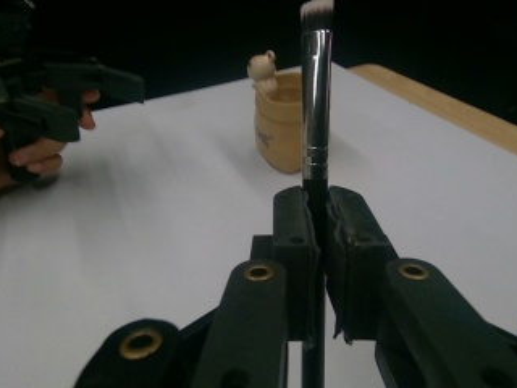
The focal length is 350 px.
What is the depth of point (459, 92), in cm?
143.7
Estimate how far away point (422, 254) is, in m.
0.273
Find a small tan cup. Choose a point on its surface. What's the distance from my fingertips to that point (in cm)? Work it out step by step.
Where the fingertips would meet: at (313, 214), depth ≈ 11.2 cm
Small tan cup: at (277, 107), depth ≈ 31.4 cm
Ahead = object depth - fingertip depth = 31.4 - 11.2 = 20.2 cm
Right of the fingertips ≈ -1.6 cm
Down from the fingertips ≈ -8.3 cm
Distance = sqrt(ahead^2 + right^2 + down^2) = sqrt(20.2^2 + (-1.6)^2 + (-8.3)^2) = 21.9 cm
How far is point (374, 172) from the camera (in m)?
0.358
